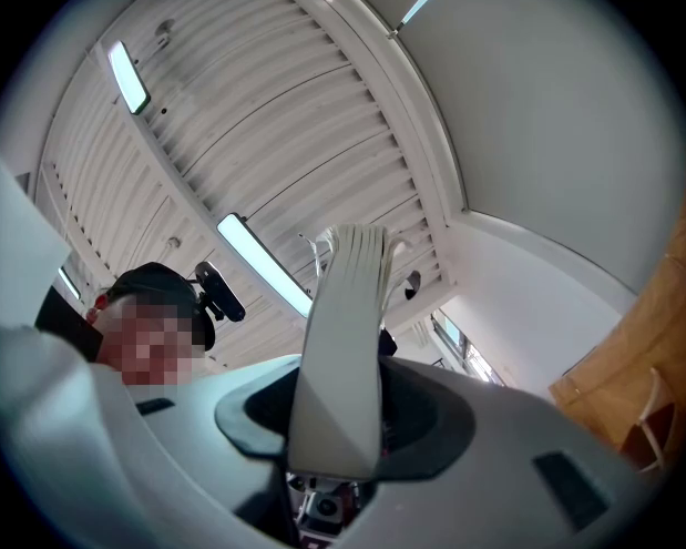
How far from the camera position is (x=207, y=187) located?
1268 mm

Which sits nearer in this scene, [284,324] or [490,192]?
[490,192]

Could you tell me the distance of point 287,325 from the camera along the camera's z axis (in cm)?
210.9

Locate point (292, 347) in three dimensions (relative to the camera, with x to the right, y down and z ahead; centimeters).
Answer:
(-72.9, 104.9, 222.5)

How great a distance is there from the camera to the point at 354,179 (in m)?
1.567

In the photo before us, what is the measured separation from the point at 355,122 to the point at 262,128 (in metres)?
0.945

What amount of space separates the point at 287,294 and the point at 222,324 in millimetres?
956

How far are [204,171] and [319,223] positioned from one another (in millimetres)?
1345

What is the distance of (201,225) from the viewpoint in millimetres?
1343

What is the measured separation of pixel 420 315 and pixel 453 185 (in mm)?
1920

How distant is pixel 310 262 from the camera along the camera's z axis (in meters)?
1.959

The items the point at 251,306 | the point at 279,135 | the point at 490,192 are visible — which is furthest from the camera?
the point at 251,306

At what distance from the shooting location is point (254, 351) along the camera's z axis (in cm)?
202.0

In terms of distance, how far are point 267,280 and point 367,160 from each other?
62.02 inches

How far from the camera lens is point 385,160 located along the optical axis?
154.1 centimetres

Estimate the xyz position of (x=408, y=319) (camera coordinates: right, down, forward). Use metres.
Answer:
(1.087, 0.756, 2.622)

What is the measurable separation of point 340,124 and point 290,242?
1316 mm

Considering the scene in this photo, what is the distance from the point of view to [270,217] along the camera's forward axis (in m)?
1.632

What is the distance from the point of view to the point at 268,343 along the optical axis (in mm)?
2072

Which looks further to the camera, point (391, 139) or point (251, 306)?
point (251, 306)

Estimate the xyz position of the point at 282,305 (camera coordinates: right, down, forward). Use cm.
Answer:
(-75.0, 38.2, 196.9)

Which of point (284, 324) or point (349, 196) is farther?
point (284, 324)

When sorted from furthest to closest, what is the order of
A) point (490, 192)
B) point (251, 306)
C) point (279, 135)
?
point (251, 306) > point (279, 135) > point (490, 192)
